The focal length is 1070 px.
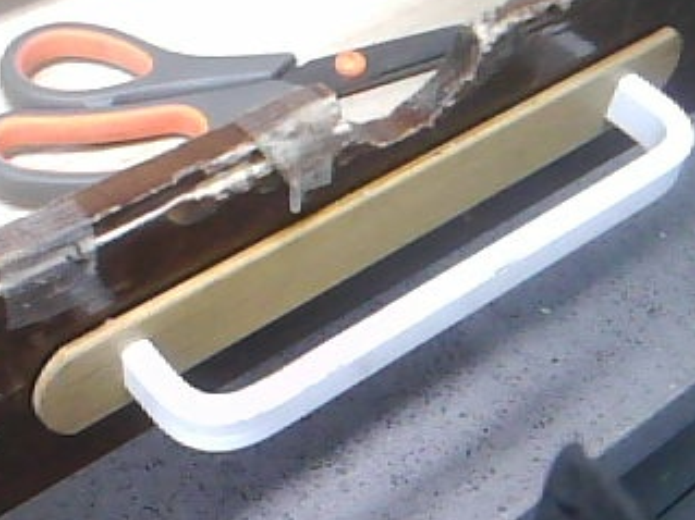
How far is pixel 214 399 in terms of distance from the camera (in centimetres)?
21.3

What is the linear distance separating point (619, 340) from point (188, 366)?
0.234 m

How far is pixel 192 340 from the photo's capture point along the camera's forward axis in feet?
0.747

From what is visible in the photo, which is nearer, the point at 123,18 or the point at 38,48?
the point at 38,48

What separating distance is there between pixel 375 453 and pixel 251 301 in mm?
163

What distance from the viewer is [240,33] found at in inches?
13.69

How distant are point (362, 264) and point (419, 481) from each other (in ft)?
0.479

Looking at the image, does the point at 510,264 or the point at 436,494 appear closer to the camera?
the point at 510,264

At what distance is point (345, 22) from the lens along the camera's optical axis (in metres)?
0.353

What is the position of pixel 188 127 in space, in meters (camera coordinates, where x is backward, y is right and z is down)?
(-0.309, -0.046, -0.039)

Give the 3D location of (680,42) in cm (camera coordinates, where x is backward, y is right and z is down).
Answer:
(-29.7, 8.8, -5.7)

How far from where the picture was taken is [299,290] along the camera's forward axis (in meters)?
0.241

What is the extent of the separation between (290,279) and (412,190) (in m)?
0.036

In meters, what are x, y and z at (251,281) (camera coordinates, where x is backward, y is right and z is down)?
(-0.229, -0.021, 0.005)

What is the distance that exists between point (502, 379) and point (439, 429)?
34 millimetres

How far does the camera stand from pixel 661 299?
1.431 feet

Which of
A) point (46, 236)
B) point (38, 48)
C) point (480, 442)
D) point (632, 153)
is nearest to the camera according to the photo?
point (46, 236)

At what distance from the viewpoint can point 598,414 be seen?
0.396 metres

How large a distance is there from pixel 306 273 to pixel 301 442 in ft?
0.512

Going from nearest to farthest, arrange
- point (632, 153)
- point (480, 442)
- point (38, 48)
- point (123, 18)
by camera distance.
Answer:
point (632, 153), point (38, 48), point (123, 18), point (480, 442)

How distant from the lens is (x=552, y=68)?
0.870 feet

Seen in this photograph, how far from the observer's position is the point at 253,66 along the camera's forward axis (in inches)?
12.73
